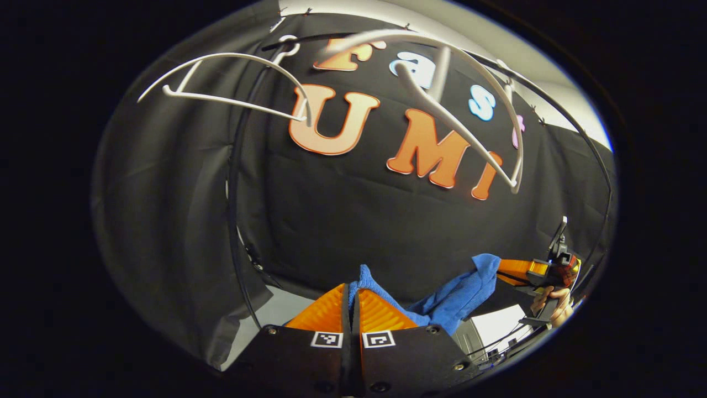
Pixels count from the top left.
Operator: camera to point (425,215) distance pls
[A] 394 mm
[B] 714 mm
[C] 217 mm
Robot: B
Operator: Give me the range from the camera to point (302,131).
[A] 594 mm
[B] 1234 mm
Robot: A
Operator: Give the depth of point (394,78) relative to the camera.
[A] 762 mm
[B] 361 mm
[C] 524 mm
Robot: C
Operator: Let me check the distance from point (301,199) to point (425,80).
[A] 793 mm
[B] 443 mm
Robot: A
